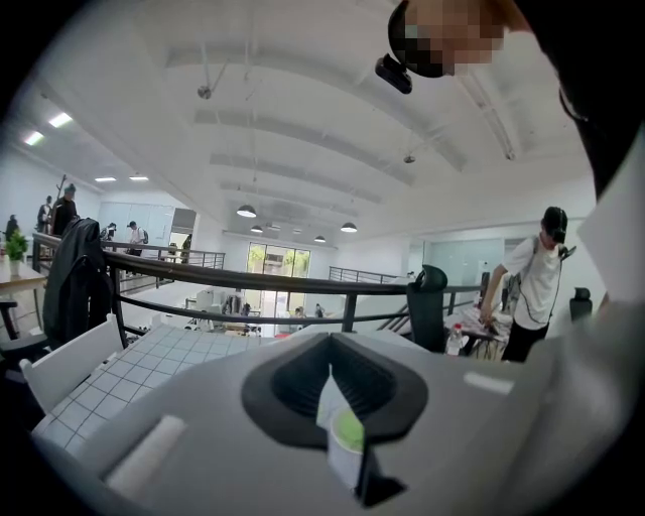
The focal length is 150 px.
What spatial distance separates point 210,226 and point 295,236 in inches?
127.92

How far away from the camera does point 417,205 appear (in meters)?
3.646

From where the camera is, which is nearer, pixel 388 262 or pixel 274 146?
pixel 274 146

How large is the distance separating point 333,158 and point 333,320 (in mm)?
3698

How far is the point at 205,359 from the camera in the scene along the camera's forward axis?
13.94 inches

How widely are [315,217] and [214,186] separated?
3834 millimetres

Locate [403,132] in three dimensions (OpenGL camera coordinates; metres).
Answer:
(1.458, 2.326, -2.158)

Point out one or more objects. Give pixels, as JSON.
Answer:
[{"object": "vegetable", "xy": [349, 430]}, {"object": "person", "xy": [529, 282]}]

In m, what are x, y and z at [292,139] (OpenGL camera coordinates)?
(-0.686, 2.527, -2.733)

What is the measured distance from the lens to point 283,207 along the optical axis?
17.852ft

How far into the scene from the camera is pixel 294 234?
20.072 feet

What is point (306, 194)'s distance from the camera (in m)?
4.755

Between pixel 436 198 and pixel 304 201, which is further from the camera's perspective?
pixel 304 201

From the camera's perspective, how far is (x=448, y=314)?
1.367m

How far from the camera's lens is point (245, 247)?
18.421 feet

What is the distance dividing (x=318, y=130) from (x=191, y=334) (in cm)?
355.6

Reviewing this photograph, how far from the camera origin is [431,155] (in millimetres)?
2460

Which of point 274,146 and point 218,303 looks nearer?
point 274,146
